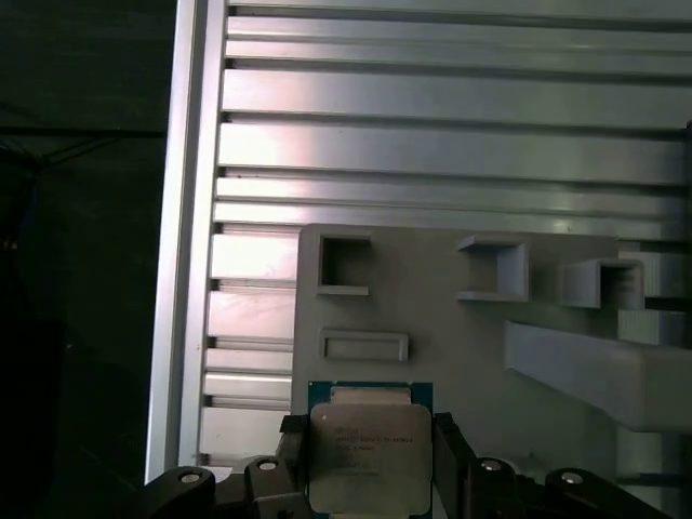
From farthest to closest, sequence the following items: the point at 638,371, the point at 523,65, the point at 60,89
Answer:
1. the point at 60,89
2. the point at 523,65
3. the point at 638,371

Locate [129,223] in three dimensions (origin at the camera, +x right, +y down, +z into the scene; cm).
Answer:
(-59.1, -11.2, 117.5)

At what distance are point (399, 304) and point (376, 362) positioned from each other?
0.042m

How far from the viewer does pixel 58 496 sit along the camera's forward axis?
44.02 inches

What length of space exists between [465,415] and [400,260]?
0.368ft

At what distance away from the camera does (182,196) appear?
0.302 meters

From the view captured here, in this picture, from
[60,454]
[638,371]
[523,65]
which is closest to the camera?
[638,371]

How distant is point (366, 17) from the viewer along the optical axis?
31.1cm

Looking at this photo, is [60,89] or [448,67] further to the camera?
[60,89]

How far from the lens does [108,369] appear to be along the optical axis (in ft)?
3.749

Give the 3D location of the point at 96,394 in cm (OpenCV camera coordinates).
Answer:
(-66.1, 34.8, 113.7)

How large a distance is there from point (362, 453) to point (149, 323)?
1137 millimetres

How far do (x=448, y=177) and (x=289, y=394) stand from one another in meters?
0.187

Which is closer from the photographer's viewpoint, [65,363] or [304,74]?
[304,74]

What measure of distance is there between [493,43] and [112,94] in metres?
1.220

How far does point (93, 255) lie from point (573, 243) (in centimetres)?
122.0

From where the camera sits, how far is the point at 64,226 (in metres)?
1.178

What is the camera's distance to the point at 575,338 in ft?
0.654

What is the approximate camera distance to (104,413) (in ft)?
3.715

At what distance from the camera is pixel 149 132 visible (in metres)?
1.170

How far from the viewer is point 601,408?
0.167m

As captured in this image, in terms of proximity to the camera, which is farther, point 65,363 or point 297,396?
point 65,363

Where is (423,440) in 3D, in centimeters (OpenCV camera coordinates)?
(2.8, 6.1, 14.8)
